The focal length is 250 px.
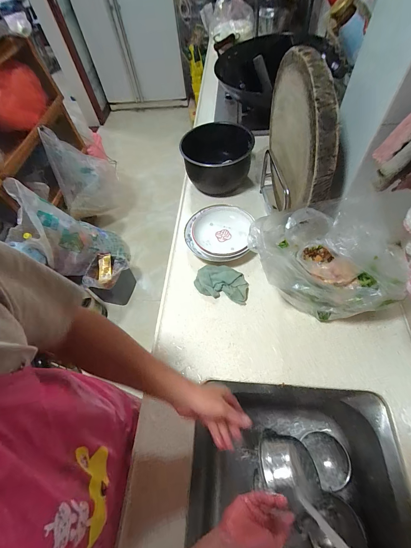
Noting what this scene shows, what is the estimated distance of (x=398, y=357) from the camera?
55.4cm

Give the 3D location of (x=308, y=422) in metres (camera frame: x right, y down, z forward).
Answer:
(0.275, 0.399, 0.667)

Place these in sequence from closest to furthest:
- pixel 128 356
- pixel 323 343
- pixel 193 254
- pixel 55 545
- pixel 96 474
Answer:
1. pixel 55 545
2. pixel 96 474
3. pixel 128 356
4. pixel 323 343
5. pixel 193 254

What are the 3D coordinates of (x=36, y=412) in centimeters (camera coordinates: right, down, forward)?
(-15.4, 12.7, 22.8)

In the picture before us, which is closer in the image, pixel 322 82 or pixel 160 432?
pixel 322 82

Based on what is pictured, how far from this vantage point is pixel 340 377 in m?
0.537

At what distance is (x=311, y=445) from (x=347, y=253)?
1.627 ft

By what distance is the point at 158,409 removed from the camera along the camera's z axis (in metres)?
0.523

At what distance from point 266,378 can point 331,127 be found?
0.507 m

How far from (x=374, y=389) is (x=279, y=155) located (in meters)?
0.619

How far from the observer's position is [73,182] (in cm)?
150.8

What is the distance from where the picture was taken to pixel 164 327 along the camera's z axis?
62.9 centimetres

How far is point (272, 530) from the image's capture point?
0.384 metres

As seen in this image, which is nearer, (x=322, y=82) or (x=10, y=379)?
(x=10, y=379)

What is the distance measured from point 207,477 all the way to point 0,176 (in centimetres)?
142.8

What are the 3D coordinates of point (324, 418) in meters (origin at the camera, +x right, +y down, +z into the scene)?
(0.310, 0.378, 0.650)

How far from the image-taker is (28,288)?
0.280 metres

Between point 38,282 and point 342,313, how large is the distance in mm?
578

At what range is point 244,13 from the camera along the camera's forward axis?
1.730m

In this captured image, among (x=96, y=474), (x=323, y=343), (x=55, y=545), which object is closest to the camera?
(x=55, y=545)

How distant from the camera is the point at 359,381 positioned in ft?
1.750

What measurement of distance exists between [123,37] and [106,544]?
7.250ft

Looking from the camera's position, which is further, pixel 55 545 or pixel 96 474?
pixel 96 474
